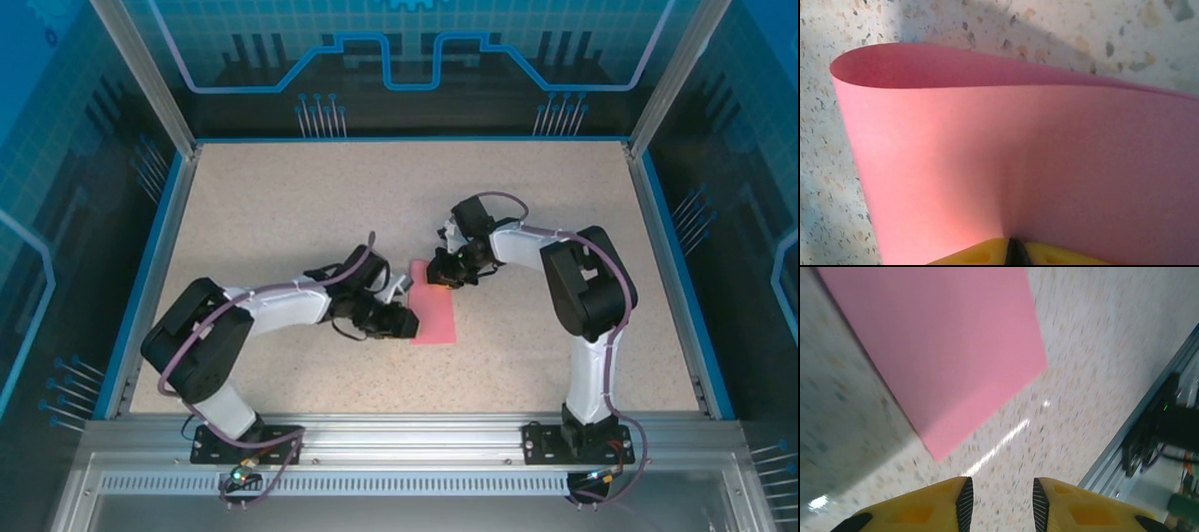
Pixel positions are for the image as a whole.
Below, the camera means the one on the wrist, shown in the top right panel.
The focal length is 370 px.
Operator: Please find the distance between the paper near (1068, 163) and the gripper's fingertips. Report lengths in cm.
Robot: I estimate 3.3 centimeters.
